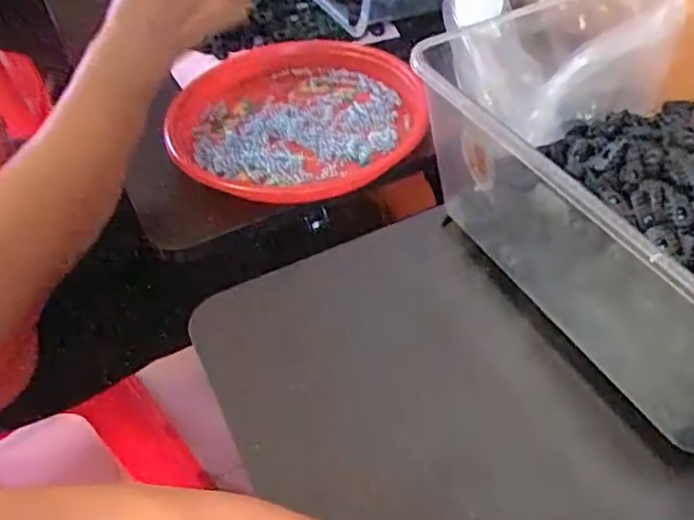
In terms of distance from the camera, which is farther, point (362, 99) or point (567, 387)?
point (362, 99)

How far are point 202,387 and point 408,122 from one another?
0.978m

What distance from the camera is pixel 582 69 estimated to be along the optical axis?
0.542m

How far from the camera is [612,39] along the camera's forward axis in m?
0.545

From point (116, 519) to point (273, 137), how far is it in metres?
0.396

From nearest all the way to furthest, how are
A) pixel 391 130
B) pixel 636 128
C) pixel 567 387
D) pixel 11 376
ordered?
pixel 567 387
pixel 636 128
pixel 391 130
pixel 11 376

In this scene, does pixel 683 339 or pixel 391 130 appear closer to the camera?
pixel 683 339

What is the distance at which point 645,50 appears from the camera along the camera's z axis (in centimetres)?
56.3

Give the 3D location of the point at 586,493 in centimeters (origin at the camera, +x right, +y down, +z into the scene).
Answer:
(16.5, 16.1, 46.8)

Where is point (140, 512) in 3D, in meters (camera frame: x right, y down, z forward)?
(-0.098, 0.120, 0.322)

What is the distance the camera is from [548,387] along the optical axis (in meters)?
0.486

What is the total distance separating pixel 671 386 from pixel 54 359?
1.931ft

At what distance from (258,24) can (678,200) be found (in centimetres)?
50.5

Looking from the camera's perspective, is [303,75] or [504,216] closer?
[504,216]

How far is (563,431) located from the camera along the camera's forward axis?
0.479 metres

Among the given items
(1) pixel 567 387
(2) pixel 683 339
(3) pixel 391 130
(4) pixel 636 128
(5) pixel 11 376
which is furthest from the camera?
(5) pixel 11 376

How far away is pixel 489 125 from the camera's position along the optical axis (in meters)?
0.406

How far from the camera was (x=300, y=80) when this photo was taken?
0.713m

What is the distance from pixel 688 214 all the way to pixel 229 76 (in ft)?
1.560

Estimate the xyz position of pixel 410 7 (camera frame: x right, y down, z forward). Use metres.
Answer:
(0.073, -0.288, 0.778)

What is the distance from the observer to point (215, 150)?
0.623 meters

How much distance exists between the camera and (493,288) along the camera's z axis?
19.55 inches

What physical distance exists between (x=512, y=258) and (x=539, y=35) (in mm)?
301
